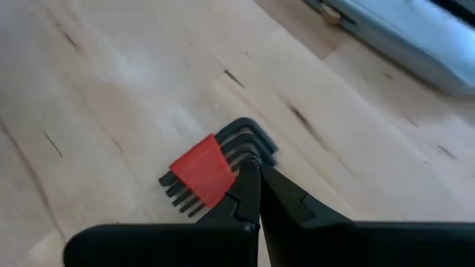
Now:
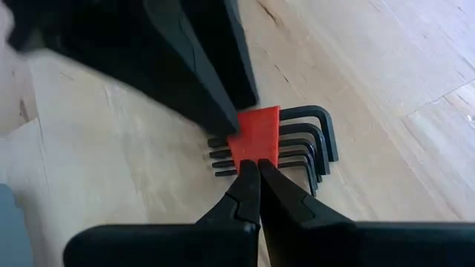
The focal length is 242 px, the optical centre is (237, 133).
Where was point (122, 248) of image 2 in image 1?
on the gripper
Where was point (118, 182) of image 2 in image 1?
out of view
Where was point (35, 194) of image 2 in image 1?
out of view
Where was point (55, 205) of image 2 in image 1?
out of view
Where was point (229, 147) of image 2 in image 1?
moved
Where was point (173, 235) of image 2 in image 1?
on the gripper
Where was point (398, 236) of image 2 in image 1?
on the gripper
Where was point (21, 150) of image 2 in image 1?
out of view
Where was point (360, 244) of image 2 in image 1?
on the gripper
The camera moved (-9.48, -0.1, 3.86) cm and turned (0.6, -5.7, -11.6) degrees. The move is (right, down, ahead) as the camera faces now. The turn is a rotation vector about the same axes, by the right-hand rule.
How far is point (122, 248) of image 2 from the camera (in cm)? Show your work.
Match in image 1: it moves with the camera, so can't triangulate
Depth by eye ≈ 3.5 cm
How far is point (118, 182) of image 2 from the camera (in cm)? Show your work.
Match in image 1: out of view, so can't triangulate
Depth by eye ≈ 11.8 cm
